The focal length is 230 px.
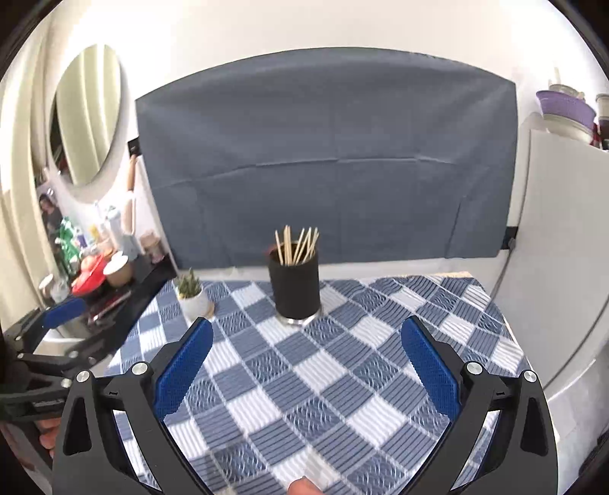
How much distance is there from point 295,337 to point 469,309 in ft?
1.435

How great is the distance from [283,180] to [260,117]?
0.178 meters

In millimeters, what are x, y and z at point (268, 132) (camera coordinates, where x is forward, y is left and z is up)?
(525, 87, 302)

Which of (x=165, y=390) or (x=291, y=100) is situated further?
(x=291, y=100)

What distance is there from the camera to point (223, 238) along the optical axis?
69.2 cm

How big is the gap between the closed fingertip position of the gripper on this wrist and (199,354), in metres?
0.062

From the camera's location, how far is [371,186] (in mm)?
574

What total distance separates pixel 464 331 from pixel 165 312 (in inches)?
30.63

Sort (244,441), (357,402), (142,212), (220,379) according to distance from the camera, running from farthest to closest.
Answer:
(142,212) > (220,379) > (357,402) > (244,441)

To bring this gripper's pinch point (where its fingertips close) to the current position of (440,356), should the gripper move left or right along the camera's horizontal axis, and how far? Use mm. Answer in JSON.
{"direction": "right", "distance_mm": 52}

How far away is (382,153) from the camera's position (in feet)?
1.732

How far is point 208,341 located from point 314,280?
39.0cm

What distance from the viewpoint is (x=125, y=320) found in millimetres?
506

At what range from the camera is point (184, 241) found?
710mm

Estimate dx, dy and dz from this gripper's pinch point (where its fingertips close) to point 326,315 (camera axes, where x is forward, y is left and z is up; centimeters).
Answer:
(40.7, -5.0, -10.8)

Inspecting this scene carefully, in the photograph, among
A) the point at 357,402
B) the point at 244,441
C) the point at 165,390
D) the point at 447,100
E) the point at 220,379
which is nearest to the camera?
the point at 165,390

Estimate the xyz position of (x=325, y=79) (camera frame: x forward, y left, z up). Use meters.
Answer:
(0.446, -0.051, 0.417)

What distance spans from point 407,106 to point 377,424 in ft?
2.224

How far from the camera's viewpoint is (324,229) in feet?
2.132

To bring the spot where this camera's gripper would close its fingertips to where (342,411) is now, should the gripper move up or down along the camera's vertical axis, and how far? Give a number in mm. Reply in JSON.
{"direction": "down", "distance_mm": 228}

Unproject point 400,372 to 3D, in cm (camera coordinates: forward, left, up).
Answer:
(37.7, -18.3, -22.4)

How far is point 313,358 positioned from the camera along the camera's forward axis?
43.4 centimetres

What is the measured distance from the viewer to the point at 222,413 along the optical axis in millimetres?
330

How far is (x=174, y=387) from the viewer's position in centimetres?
7.0

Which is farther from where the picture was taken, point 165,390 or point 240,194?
point 240,194

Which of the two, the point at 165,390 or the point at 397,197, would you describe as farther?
the point at 397,197

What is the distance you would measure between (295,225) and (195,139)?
377mm
